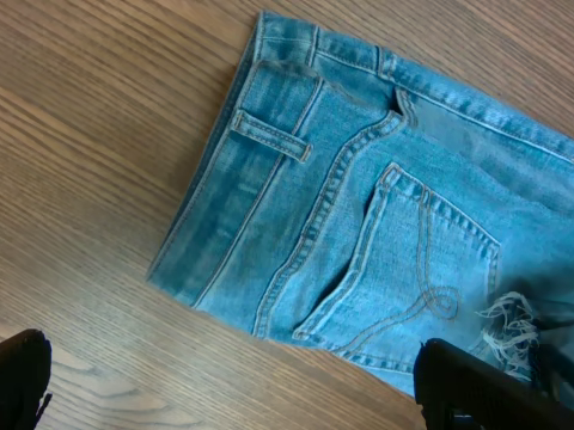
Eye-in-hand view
Prompt: Could you tell me how far to the left or right the frayed hem at [502, 320] is from the fingers?
Response: Approximately 0.195 meters right.

Prompt: How far to the side of the end effector does the waistband at [211, 209] lie?
Response: 0.014 meters left, approximately.

Prompt: Does the TCP fall short of the frayed hem at [502, 320] after 0.08 meters along its heading? Answer yes or no.
Response: Yes.

Prompt: By how much should the gripper move forward to bring its tips level with the waistband at [211, 209]?
Response: That'd be 0.142 meters.

